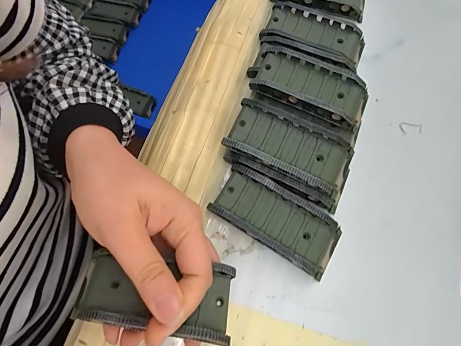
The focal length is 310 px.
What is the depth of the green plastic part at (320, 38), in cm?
30.3
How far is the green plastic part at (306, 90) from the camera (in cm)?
27.1
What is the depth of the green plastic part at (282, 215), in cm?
23.8
